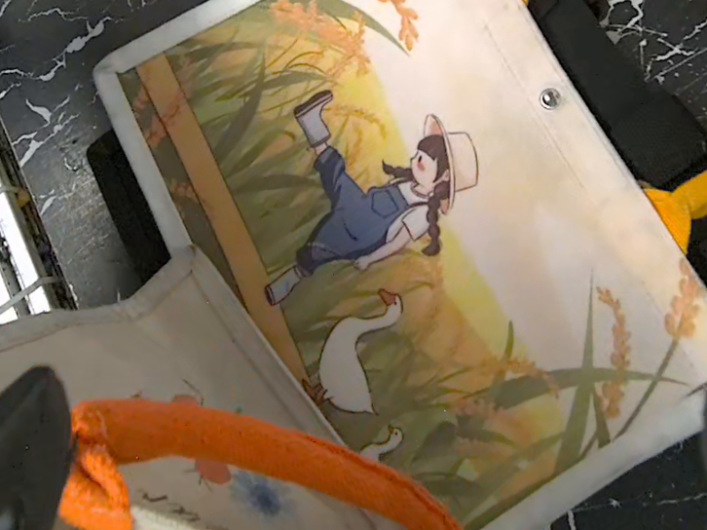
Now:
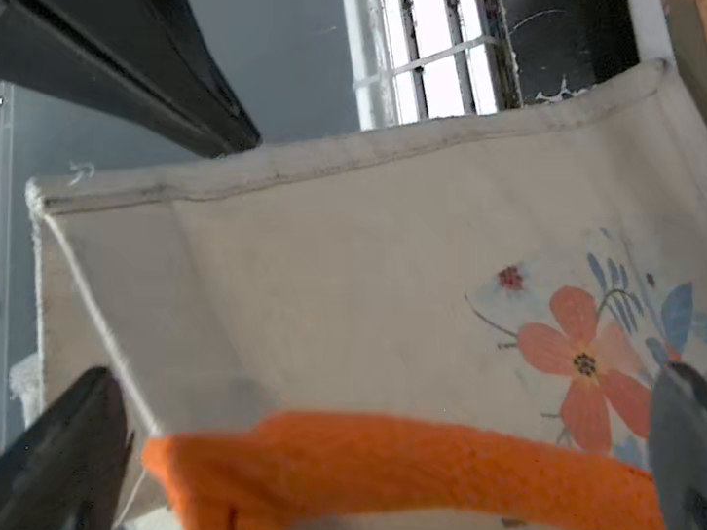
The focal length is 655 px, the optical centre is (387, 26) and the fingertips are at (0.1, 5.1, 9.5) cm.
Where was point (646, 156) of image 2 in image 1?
[192, 322]
